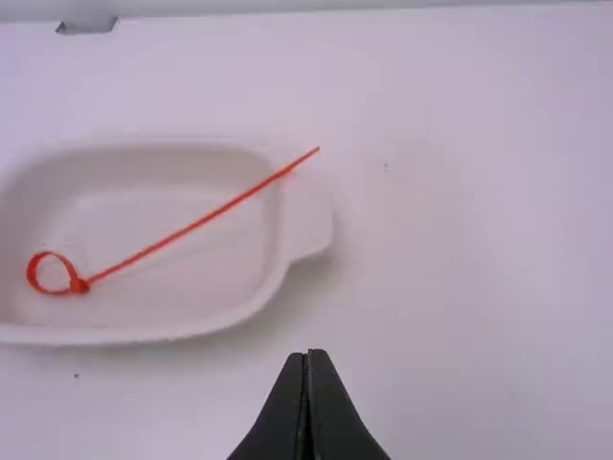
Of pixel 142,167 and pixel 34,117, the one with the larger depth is pixel 34,117.
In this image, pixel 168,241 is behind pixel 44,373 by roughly 5 cm.
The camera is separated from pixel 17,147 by 31 cm.
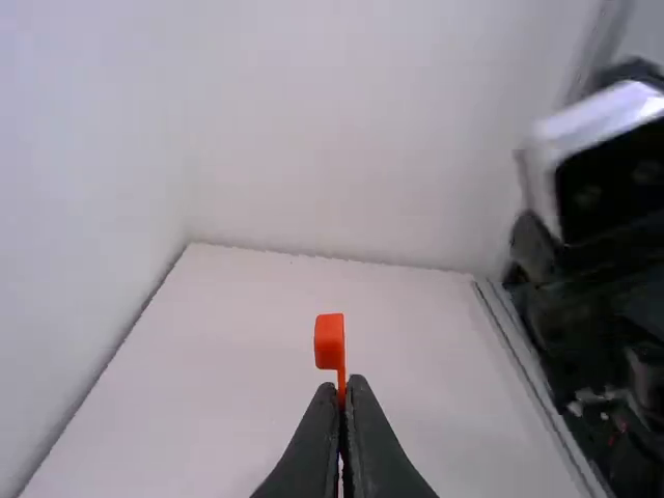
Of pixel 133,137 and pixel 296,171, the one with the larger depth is pixel 296,171.
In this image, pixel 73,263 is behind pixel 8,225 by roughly 11 cm.
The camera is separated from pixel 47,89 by 46 cm.
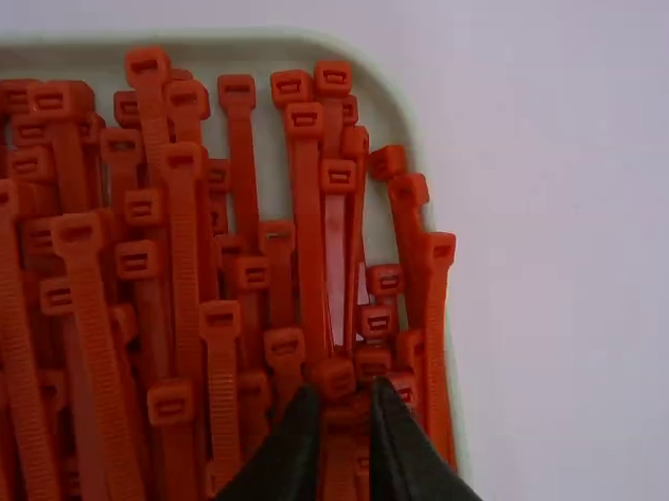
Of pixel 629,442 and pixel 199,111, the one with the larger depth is pixel 629,442.
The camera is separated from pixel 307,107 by 10 cm.
